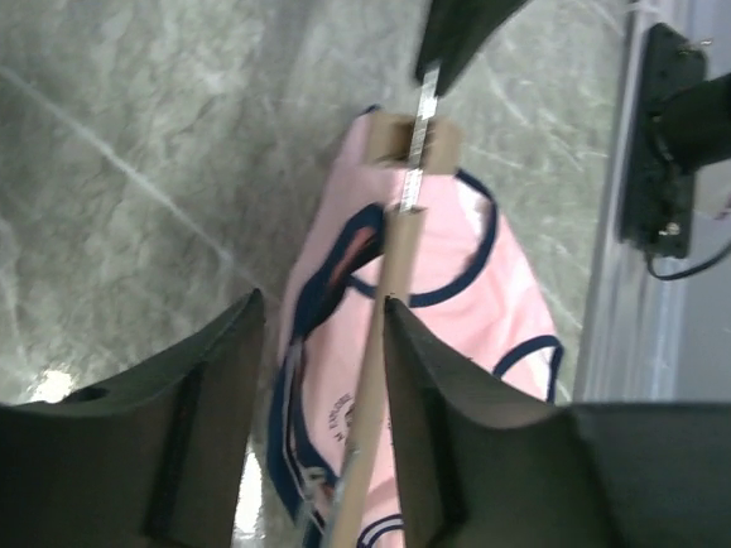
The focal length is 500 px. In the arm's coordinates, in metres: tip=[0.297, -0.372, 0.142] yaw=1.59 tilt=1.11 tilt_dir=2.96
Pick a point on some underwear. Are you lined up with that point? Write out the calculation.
Underwear: at (475, 292)
Where the gripper would land if lowered straight down: (246, 322)
Gap right in the image ≈ 0.147 m
Gap up in the image ≈ 0.023 m
Image right, in the arm's axes = (cos(yaw), sin(yaw)) = (cos(1.59), sin(1.59)) = (-0.019, 1.000)
Image up, in the arm's axes = (-sin(yaw), cos(yaw)) = (-1.000, -0.019)
Move = gap right * image right + gap up * image up = 0.147 * (-0.019, 1.000) + 0.023 * (-1.000, -0.019) = (-0.026, 0.147) m
Target = tip + move = (0.297, -0.372) + (-0.026, 0.147) = (0.271, -0.225) m
Length of the move = sqrt((-0.026)^2 + 0.147^2) = 0.149 m
Lined up (within 0.02 m)? 0.149 >= 0.02, so no
